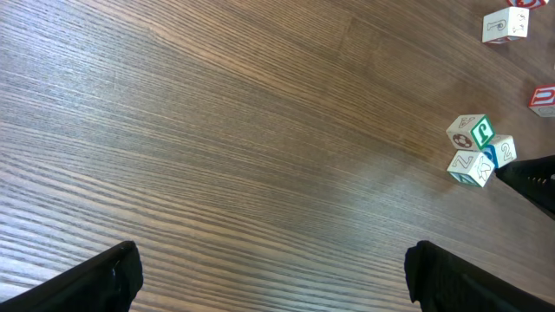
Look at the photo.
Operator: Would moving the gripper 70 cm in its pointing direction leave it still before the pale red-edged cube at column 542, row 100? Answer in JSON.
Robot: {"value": false}
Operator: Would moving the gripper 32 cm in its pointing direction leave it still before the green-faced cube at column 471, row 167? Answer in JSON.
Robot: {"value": false}
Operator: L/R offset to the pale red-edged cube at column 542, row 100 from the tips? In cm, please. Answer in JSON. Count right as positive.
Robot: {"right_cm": 34}
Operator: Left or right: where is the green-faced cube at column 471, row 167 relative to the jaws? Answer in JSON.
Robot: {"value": "right"}
